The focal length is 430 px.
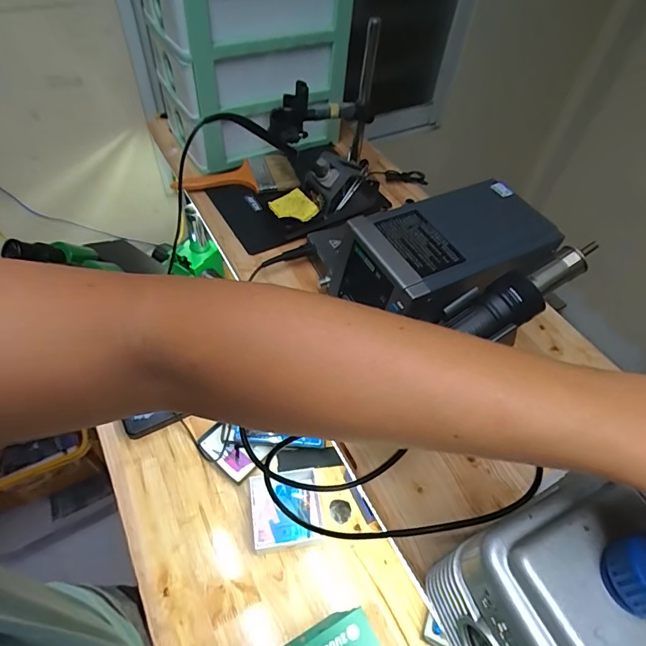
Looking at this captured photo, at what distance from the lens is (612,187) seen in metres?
1.516

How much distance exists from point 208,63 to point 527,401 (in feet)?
1.821

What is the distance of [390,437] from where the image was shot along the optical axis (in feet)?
0.641

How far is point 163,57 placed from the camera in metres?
0.594

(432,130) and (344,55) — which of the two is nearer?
(344,55)

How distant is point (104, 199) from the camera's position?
864 mm

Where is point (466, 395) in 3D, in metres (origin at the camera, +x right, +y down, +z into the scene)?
(0.059, 0.030, 0.176)

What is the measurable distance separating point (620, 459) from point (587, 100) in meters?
1.493

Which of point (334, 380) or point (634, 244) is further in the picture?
point (634, 244)

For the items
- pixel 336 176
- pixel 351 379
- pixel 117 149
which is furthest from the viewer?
pixel 117 149

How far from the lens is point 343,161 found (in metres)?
0.603

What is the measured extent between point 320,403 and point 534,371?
0.090 m

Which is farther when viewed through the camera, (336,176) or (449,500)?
(336,176)

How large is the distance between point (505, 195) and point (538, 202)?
133.4cm

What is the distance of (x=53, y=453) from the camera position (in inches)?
44.89

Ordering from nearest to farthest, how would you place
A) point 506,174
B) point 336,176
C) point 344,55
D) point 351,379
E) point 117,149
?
point 351,379 < point 336,176 < point 344,55 < point 117,149 < point 506,174

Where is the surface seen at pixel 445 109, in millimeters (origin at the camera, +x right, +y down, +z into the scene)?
(331, -576, 1163)

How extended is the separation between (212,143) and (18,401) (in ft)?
1.878

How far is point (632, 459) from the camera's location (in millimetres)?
160

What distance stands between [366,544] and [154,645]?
0.304 metres

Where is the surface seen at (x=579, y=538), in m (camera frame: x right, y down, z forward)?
(0.143, 0.120, 0.239)

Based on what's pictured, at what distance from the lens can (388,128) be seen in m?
1.083

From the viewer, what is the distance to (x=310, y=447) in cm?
70.4
